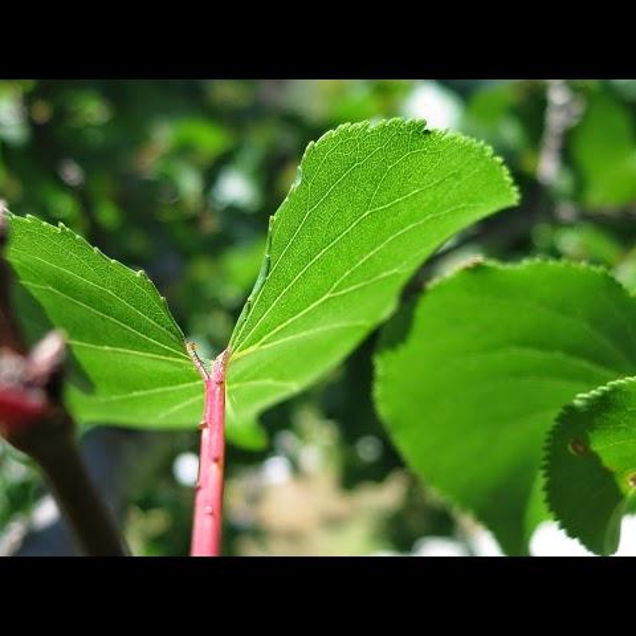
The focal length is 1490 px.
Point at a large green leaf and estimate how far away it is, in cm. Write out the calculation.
Location: (296, 286)
Edge pixels: (81, 366), (502, 171)
Size in the image = √((502 - 81)² + (366 - 171)²) = 464 px
Real size ≈ 6.5 cm
Depth = focal length × real size / size in the image = 1490 × 6.5 / 464 = 20.9 cm
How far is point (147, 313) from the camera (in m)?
0.203
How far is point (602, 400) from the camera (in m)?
0.206
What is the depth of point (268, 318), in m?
0.206
